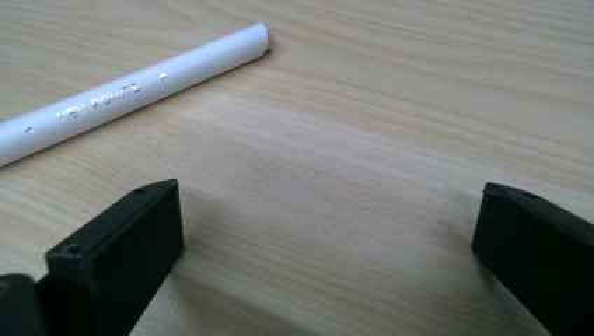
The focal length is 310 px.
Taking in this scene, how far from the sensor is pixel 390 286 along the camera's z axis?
91mm

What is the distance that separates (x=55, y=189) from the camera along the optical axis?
106 millimetres

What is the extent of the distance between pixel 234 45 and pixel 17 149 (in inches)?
3.39

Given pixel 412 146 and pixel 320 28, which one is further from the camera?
pixel 320 28

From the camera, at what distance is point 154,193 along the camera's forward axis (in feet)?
0.229

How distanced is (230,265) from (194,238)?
15 mm

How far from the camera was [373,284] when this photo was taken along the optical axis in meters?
0.091

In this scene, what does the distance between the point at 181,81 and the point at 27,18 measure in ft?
0.323

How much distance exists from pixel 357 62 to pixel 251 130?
0.189 feet

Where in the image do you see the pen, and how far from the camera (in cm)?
[133,87], 11.3 cm

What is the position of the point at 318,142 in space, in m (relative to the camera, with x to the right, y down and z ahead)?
(0.008, -0.010, 0.115)

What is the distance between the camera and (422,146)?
0.374ft

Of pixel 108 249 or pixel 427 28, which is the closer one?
pixel 108 249

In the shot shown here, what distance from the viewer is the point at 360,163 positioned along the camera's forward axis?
111 mm

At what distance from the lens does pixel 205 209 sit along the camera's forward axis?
0.103 meters

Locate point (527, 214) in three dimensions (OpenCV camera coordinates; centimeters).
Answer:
(5.0, 1.0, 6.6)

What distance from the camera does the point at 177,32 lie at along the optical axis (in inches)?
5.65

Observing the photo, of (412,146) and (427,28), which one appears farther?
(427,28)
